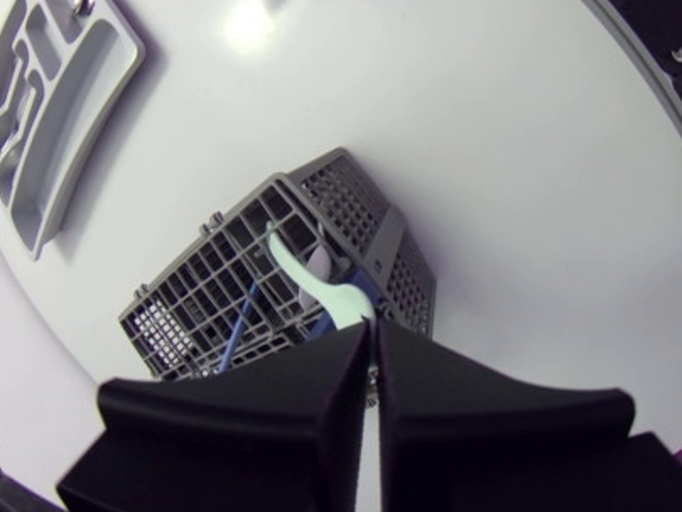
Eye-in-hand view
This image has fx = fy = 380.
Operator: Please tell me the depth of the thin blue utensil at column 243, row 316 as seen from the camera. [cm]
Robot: about 22.8 centimetres
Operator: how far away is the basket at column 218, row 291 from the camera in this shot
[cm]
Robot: about 23.2 centimetres
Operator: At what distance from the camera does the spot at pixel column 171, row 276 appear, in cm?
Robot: about 23.9 centimetres
